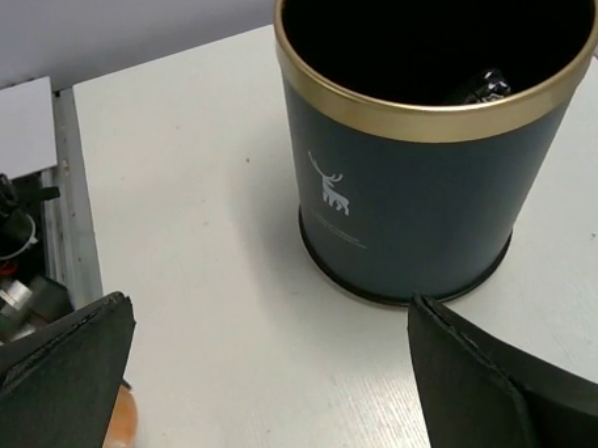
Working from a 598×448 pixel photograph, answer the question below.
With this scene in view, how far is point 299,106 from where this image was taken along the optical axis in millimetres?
372

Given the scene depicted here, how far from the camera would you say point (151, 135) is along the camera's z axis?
0.702m

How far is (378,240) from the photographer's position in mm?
438

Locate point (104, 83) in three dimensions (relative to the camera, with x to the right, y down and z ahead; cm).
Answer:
(-29.2, -21.1, 77.3)

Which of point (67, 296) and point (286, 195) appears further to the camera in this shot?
point (286, 195)

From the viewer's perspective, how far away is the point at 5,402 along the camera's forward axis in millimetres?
82

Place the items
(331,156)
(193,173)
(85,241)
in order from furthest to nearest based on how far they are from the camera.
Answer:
1. (193,173)
2. (85,241)
3. (331,156)

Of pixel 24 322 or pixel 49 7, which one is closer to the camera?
pixel 24 322

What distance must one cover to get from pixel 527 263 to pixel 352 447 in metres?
0.268

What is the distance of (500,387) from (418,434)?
1.382ft

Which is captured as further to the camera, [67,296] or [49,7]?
[49,7]

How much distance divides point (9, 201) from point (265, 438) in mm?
355

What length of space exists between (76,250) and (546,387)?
0.609m

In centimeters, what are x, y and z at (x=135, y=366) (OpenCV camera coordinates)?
(-16.9, 14.7, 52.2)

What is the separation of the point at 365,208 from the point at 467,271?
151 mm

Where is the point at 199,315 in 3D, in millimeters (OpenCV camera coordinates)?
(-106, 98, 547)

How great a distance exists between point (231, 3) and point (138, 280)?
0.469m

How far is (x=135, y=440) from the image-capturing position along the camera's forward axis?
480 millimetres

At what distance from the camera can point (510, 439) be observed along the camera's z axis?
78mm

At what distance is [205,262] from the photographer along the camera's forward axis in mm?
583

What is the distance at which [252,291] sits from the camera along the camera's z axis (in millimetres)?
557

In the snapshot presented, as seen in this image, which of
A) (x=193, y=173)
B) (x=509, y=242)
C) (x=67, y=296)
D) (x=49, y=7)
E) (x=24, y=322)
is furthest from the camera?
(x=49, y=7)

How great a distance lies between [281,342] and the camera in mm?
522
